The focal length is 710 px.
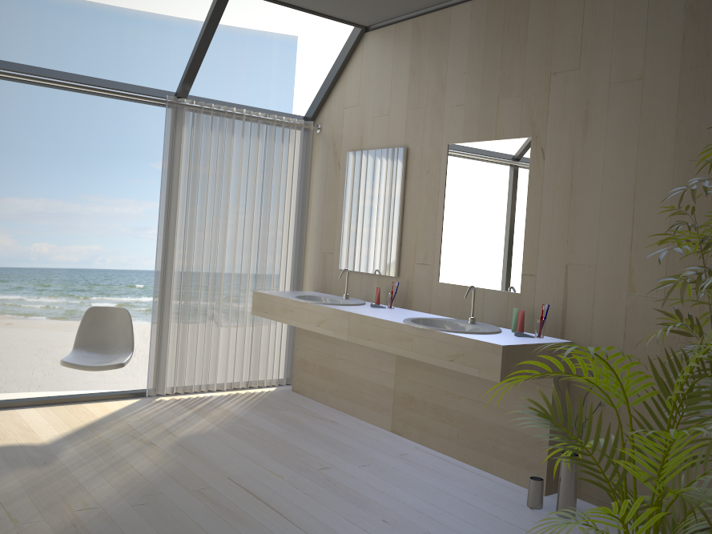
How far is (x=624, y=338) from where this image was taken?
341 centimetres

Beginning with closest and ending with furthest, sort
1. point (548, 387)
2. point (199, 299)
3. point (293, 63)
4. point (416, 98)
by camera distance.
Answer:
point (548, 387), point (416, 98), point (199, 299), point (293, 63)

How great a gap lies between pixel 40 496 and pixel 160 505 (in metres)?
0.53

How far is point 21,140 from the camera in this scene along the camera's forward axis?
13641 millimetres

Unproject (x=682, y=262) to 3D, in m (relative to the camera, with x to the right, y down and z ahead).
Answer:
(1.47, -0.02, 3.19)

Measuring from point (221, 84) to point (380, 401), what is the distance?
1188 cm

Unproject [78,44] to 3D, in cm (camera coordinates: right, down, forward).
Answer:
(-553, -444, 1397)

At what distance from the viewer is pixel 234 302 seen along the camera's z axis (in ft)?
17.2

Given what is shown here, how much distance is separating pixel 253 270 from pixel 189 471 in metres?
2.01

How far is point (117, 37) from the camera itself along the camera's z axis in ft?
46.8

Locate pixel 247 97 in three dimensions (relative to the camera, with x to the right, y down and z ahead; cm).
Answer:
(-237, -369, 1527)

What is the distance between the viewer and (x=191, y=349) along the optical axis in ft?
16.7

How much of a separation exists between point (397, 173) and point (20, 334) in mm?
11606

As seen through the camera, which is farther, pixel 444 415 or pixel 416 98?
pixel 416 98

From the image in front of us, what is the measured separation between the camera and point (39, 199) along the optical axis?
1388cm

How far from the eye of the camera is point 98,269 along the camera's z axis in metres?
14.5

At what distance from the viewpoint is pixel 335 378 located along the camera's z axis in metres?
5.06

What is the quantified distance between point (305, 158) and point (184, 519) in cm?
318

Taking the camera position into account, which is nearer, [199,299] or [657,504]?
[657,504]

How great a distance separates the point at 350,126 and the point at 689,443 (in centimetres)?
364

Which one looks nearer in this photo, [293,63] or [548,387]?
[548,387]

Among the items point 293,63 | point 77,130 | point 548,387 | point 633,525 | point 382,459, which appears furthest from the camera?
point 293,63

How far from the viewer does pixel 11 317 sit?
544 inches
